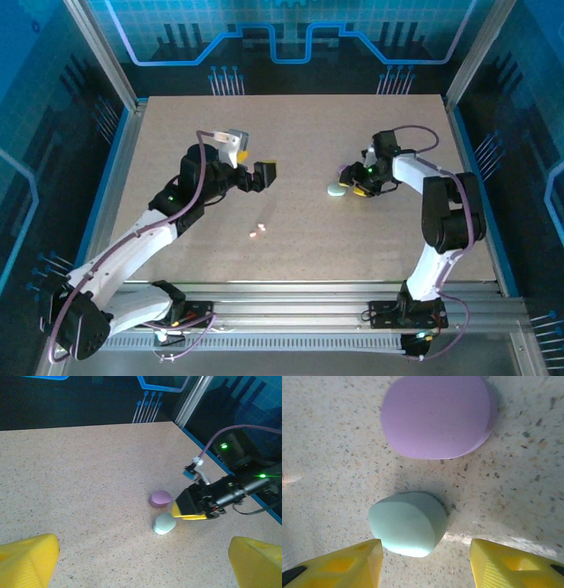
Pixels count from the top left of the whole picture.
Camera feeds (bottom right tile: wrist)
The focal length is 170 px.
I can touch the mint case at <407, 524> with my fingertips by moving 0.4 inches left, 0.1 inches up and 0.7 inches forward.
In the gripper's frame, the purple case at <436, 415> sits relative to its pointing line, up or down, at 2.6 inches up.
The approach depth from the fingertips to the purple case at <436, 415> is about 0.5 inches.
